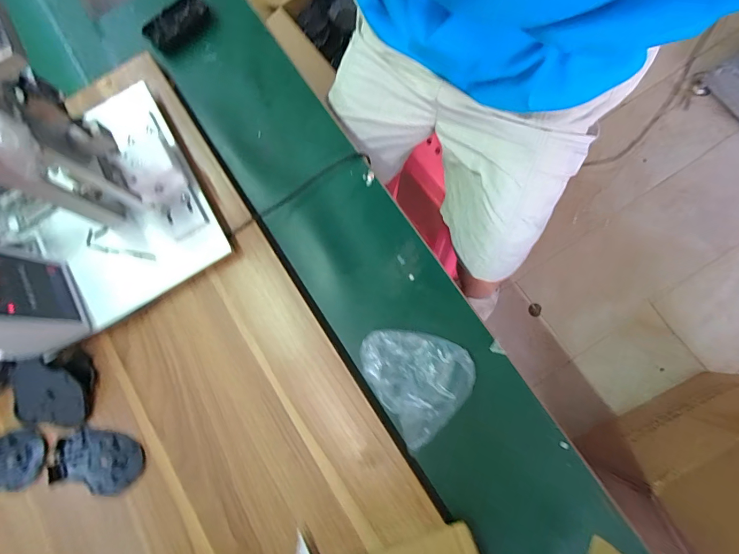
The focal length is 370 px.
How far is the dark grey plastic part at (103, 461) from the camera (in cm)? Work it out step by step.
Edges: (48, 466), (145, 466)
Physical span ≈ 12.2 cm
Span in pixels = 145 − 48 = 97 px
Depth = focal length × physical span ÷ span in pixels = 370 × 12.2 ÷ 97 = 46.5 cm
